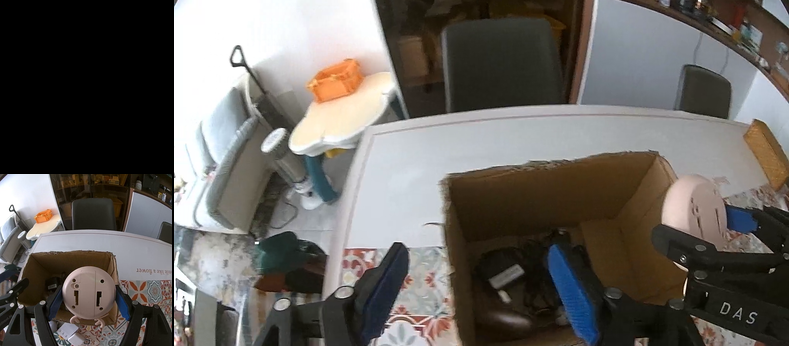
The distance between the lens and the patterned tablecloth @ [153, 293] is 23.2 cm.
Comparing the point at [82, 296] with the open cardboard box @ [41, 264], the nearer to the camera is the point at [82, 296].
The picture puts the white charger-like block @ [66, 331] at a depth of 18.9 cm.
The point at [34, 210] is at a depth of 113.3 cm.
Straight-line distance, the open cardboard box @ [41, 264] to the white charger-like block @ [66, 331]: 24.6 cm.
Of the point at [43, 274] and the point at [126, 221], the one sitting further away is the point at [126, 221].
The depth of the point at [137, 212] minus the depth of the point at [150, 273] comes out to 35.0 cm.
